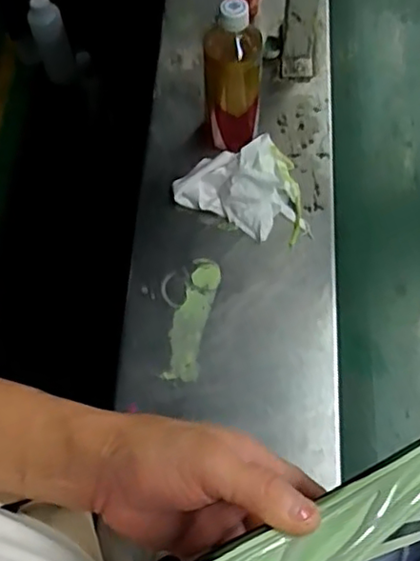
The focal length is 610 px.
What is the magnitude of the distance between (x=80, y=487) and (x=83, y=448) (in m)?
0.024

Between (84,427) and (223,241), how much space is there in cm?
42.7

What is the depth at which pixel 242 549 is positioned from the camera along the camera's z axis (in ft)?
0.945

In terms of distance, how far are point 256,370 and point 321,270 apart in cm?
14.0

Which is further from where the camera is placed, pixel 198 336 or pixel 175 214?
pixel 175 214

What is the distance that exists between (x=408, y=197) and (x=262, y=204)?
195 mm

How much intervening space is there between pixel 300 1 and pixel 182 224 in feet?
1.025

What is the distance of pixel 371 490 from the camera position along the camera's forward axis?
12.36 inches

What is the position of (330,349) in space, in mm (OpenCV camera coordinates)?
(129, 73, 650)

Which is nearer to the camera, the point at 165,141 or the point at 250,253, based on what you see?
the point at 250,253

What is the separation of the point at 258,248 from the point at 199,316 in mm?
111

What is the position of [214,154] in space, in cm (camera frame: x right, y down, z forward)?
(0.5, -15.3, 75.8)

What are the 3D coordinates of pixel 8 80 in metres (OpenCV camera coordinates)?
(-0.574, -0.566, 1.751)

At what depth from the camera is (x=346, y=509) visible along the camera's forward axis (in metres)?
0.309

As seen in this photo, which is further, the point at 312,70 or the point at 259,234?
the point at 312,70

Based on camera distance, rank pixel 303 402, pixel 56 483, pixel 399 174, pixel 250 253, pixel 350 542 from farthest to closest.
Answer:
pixel 399 174, pixel 250 253, pixel 303 402, pixel 56 483, pixel 350 542

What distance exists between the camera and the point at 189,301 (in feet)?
2.264

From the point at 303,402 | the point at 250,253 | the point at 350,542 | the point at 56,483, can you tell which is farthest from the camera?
the point at 250,253

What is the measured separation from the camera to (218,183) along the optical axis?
0.740m

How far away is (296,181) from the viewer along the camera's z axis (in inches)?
29.67

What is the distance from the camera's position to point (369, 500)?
12.23 inches

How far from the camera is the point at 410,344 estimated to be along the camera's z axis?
0.697 meters

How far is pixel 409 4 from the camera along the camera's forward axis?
0.926 m
